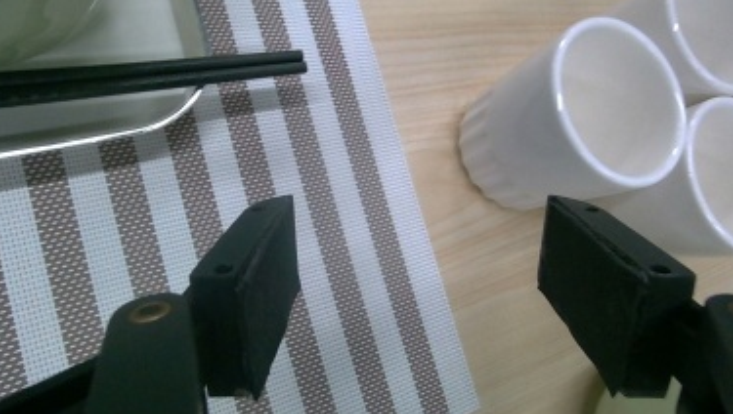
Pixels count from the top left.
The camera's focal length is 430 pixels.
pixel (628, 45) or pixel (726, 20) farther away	pixel (726, 20)
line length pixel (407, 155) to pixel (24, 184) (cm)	14.3
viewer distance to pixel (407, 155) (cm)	19.2
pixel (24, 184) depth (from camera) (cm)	14.5
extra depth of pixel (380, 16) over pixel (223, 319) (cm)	12.9
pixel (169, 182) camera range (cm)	15.9
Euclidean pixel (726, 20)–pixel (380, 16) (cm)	16.0
